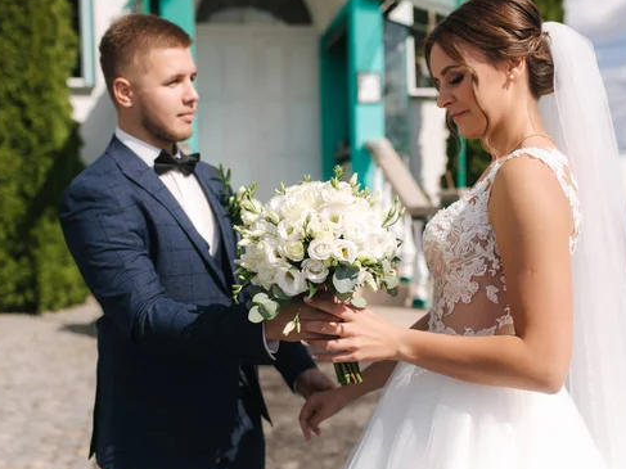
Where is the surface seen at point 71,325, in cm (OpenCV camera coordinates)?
(-262, 99, 855)

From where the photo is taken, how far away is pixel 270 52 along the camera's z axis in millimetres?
10926

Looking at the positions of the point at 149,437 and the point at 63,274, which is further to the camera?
the point at 63,274

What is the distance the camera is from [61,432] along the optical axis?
5.35 m

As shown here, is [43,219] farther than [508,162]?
Yes

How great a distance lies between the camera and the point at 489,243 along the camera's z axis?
83.0 inches

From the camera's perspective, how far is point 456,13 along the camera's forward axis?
2175mm

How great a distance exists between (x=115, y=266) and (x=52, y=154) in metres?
7.46

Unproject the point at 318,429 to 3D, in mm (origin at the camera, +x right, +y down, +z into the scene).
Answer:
(18, 670, 2688)

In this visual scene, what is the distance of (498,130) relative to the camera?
2.20m

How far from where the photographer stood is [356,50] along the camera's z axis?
9.48 metres

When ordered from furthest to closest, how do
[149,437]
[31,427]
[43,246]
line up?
[43,246] > [31,427] > [149,437]

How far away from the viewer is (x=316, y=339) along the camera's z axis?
2043 millimetres

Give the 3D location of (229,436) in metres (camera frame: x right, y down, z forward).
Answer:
(-0.27, 0.65, 2.53)

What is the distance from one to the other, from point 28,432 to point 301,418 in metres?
3.39

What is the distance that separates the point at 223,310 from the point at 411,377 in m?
0.59

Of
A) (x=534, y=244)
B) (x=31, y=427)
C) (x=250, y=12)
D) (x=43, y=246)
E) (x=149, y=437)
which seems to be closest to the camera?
(x=534, y=244)

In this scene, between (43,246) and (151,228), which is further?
(43,246)

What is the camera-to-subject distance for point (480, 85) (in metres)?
2.13

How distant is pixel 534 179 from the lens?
196cm

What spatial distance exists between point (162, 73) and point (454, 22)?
1034 mm

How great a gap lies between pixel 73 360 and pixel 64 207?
500 centimetres

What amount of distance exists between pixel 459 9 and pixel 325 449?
354 cm
